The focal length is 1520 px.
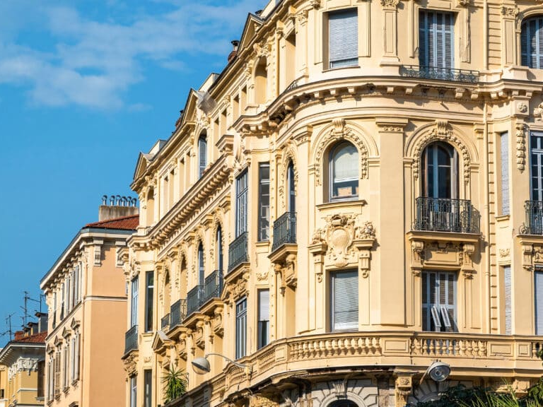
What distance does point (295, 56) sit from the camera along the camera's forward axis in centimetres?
4489

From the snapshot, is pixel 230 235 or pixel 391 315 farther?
pixel 230 235

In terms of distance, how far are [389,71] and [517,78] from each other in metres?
3.66

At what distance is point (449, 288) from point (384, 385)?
354cm

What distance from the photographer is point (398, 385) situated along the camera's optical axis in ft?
131

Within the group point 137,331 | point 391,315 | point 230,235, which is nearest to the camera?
point 391,315

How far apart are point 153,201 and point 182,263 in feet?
21.3

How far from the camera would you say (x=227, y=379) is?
158ft

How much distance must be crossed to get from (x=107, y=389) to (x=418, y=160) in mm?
30540

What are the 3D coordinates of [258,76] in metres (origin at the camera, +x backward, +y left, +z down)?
(-48.00, 0.41, -4.02)

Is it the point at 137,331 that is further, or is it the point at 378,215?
the point at 137,331

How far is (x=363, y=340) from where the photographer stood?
40.4m

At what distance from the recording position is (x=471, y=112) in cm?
4298

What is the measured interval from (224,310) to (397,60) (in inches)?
469

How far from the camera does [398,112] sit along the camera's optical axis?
42.2 m

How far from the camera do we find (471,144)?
42.9 meters

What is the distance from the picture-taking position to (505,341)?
135ft

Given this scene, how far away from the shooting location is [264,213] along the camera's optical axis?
46003 mm

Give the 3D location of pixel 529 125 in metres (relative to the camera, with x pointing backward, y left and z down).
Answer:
(-42.60, -7.24, -2.19)

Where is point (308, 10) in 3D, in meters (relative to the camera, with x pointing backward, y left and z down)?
(-43.52, -1.07, -5.55)

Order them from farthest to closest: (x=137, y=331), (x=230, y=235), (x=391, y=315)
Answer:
(x=137, y=331), (x=230, y=235), (x=391, y=315)

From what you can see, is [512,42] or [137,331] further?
[137,331]

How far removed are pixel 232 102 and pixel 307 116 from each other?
8079 millimetres
